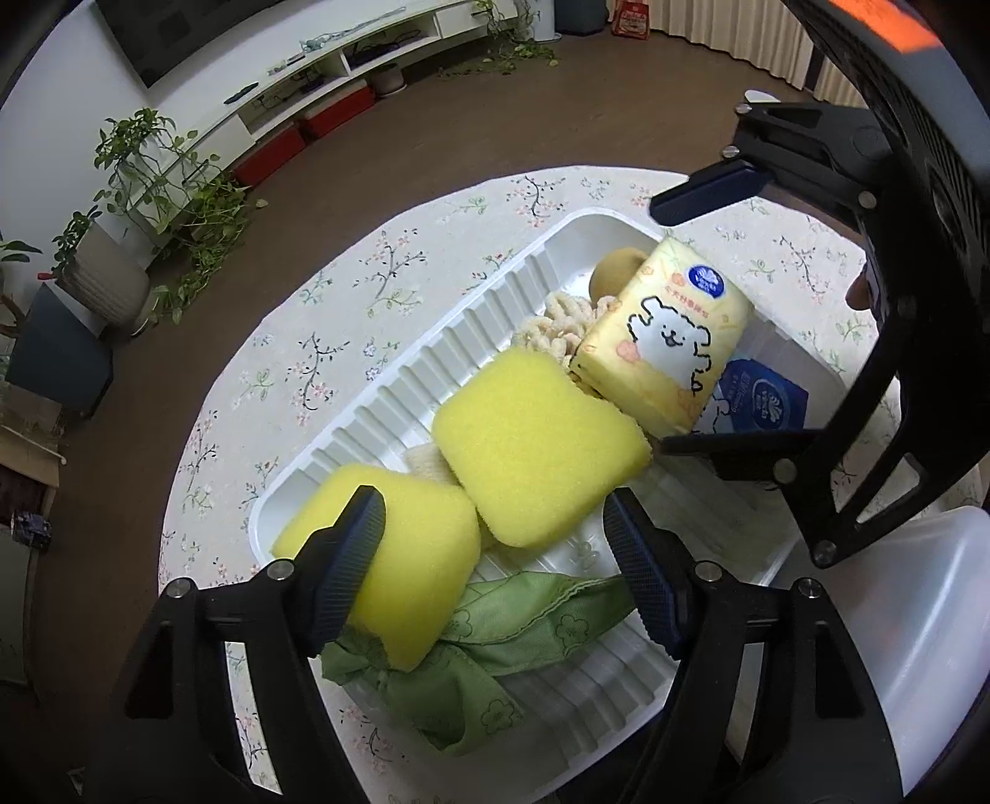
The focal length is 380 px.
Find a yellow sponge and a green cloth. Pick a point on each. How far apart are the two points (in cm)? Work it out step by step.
Yellow sponge: pixel (538, 450), depth ≈ 13.3 cm
Green cloth: pixel (527, 621), depth ≈ 11.9 cm
Offset in the image plane ≈ 6.1 cm
Depth offset = 13.3 - 11.9 = 1.4 cm
Distance = √(offset in the image plane² + depth offset²) = √(6.1² + 1.4²) = 6.3 cm
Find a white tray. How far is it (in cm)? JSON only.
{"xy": [582, 704], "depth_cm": 12.7}
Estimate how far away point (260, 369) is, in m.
0.233
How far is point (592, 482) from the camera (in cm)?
12.7
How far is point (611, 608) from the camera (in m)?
0.116
